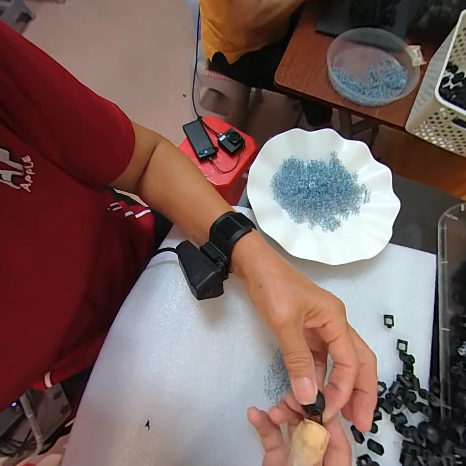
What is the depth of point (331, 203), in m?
0.291
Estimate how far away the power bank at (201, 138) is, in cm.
85.5
